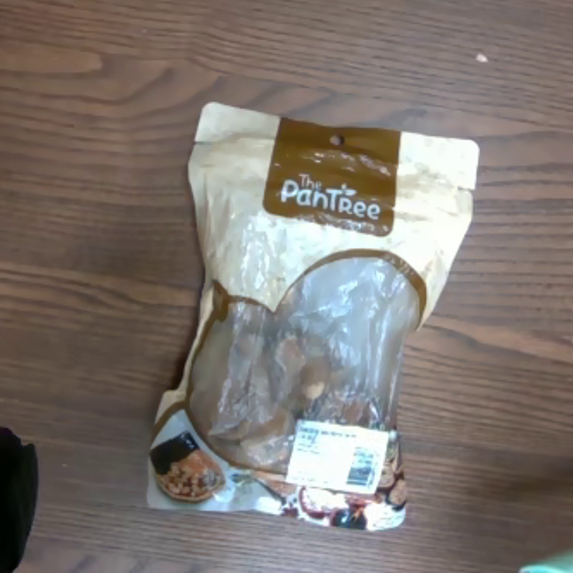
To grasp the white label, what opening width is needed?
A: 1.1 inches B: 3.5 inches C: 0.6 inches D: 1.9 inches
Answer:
D
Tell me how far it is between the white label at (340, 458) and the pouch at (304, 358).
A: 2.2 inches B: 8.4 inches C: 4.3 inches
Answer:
A
